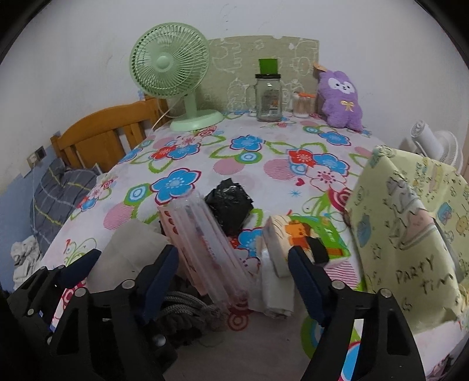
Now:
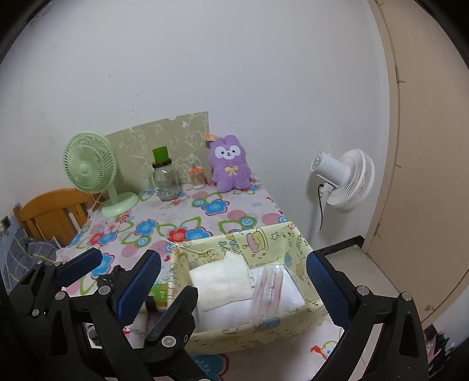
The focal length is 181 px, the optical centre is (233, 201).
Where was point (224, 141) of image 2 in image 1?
[335, 74]
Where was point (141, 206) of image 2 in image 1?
[229, 123]
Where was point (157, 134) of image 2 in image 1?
[256, 49]
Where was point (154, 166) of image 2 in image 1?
[258, 76]
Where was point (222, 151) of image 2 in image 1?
[336, 83]
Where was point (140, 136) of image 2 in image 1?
[234, 48]
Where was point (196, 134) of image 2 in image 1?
[303, 60]
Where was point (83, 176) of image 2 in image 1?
[160, 73]
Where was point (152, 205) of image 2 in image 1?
[246, 124]
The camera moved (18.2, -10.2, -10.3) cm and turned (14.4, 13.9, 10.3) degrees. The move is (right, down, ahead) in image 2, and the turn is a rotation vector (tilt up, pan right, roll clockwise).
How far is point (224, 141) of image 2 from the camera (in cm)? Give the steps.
In image 1: (335, 74)
Lens distortion: too large to triangulate
Depth by eye ~ 66.7 cm
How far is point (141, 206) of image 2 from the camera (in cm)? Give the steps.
In image 1: (229, 123)
Lens distortion: too large to triangulate
Depth by eye ~ 60.6 cm
